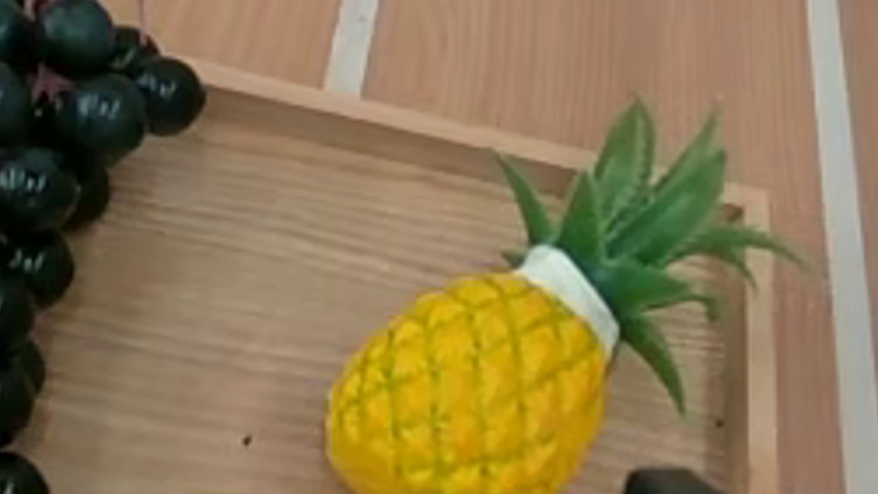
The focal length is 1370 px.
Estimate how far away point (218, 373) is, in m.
0.358
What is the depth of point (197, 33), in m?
0.438
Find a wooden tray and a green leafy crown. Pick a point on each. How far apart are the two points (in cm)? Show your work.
Wooden tray: pixel (267, 232), depth ≈ 38.6 cm
Green leafy crown: pixel (624, 225), depth ≈ 34.0 cm
Gap in the image plane ≈ 9.3 cm
Depth gap = 38.6 - 34.0 = 4.6 cm
Total distance = √(gap in the image plane² + depth gap²) = √(9.3² + 4.6²) = 10.4 cm
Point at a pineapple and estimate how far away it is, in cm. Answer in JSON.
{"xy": [463, 418], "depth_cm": 29.9}
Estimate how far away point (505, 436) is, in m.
0.300
